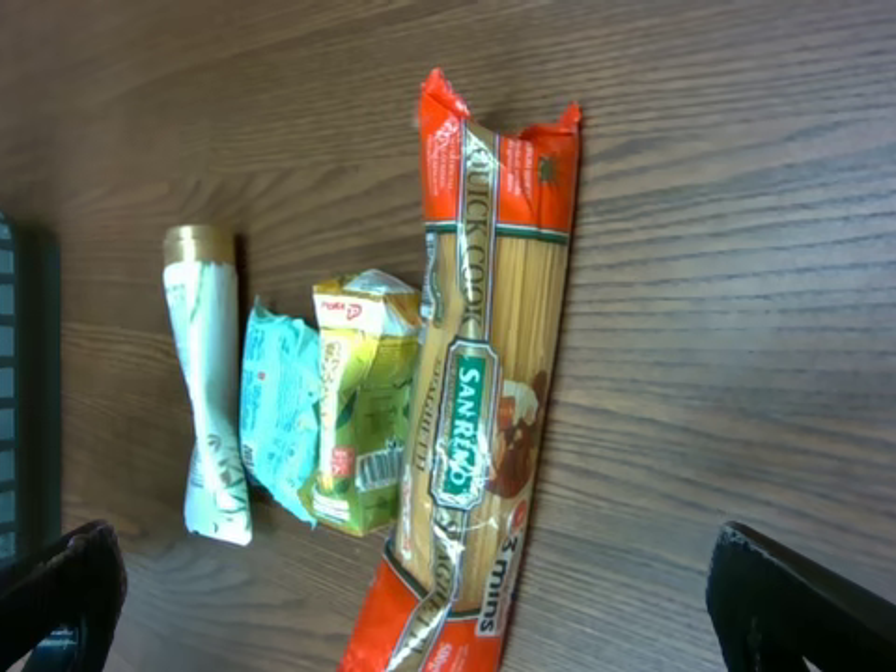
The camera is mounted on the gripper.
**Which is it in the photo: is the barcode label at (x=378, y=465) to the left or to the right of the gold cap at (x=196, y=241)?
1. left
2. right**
2

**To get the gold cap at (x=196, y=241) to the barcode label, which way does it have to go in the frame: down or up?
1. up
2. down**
2

